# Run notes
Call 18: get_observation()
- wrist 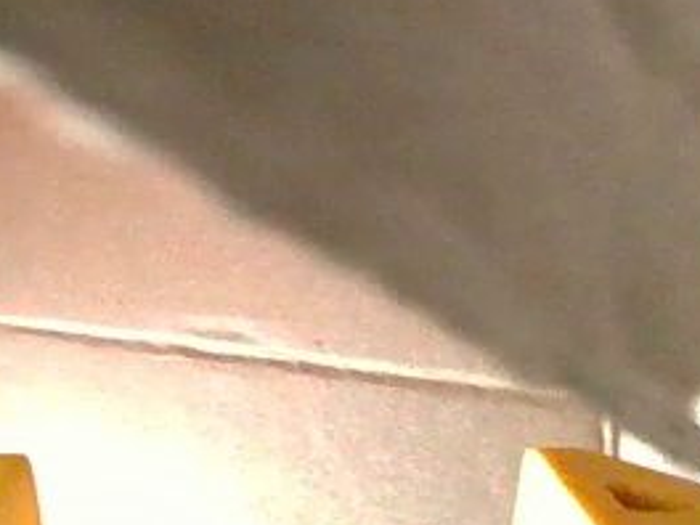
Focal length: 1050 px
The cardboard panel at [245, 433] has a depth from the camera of 6.3 inches.
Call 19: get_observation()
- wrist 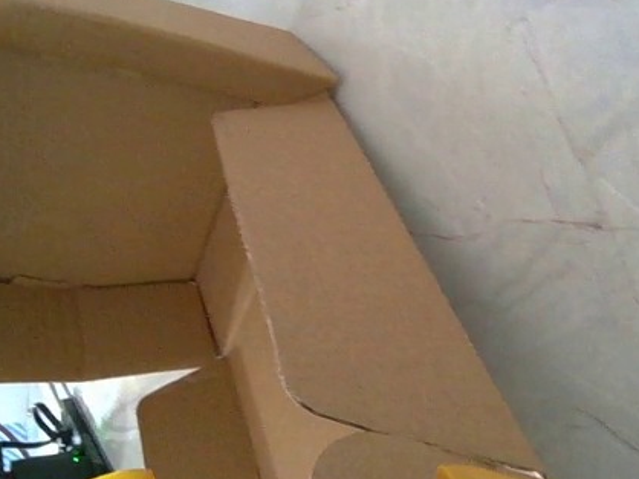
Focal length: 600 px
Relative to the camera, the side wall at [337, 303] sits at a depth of 5.9 inches.
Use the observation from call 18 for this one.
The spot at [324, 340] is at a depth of 5.8 inches.
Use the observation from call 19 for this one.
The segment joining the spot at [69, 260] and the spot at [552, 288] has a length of 8.3 inches.
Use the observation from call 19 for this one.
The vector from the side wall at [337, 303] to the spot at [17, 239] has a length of 6.7 inches.
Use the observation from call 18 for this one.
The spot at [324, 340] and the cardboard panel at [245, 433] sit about 0.9 inches from each other.
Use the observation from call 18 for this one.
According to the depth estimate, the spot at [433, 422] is 5.5 inches from the camera.
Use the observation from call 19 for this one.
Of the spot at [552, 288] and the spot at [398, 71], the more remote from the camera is the spot at [398, 71].
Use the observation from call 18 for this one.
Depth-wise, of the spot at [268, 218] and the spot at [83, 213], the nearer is the spot at [268, 218].
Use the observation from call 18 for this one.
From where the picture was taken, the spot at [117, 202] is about 6.7 inches away.
